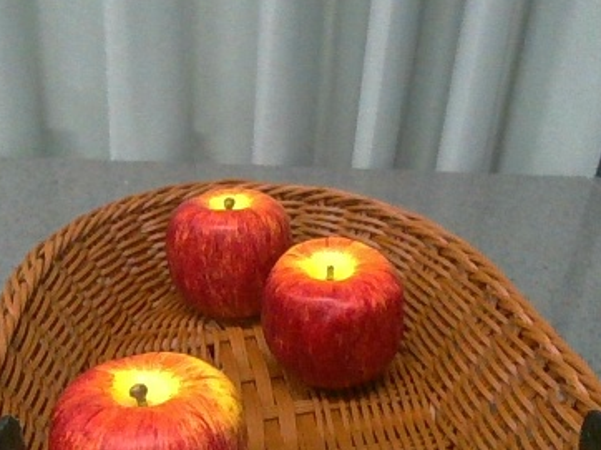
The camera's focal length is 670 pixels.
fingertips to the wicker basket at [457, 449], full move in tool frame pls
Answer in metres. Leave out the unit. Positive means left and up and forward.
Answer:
-0.092, -0.141, 0.140
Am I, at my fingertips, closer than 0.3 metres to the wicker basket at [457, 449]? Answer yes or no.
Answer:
yes
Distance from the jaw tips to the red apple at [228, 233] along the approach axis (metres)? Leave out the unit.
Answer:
0.235
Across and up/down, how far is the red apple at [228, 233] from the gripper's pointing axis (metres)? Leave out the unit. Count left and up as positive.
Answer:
0.009, -0.080
